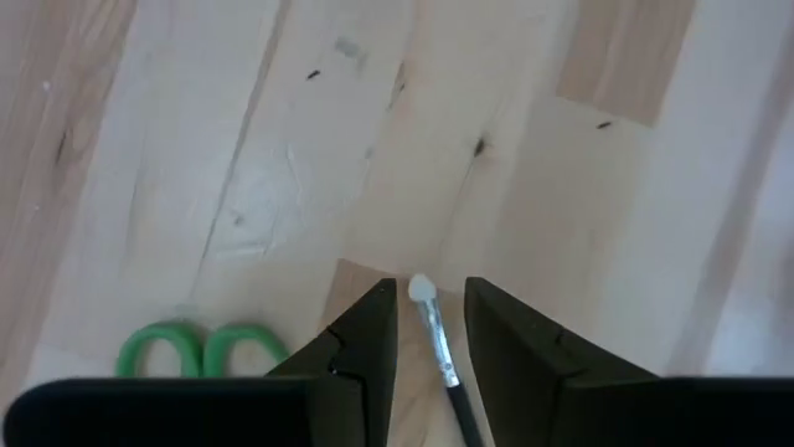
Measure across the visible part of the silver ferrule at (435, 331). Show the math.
Real size ≈ 3.0 cm
Edge pixels: (427, 302), (450, 386)
Size in pixels = √((450 - 427)² + (386 - 302)²) = 87 px
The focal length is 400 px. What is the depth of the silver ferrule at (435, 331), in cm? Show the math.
Depth = focal length × real size / size in pixels = 400 × 3.0 / 87 = 13.8 cm
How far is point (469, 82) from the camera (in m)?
0.136
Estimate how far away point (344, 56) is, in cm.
13.3
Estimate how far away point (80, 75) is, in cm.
13.0
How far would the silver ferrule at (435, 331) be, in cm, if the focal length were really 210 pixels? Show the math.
Depth = focal length × real size / size in pixels = 210 × 3.0 / 87 = 7.2 cm
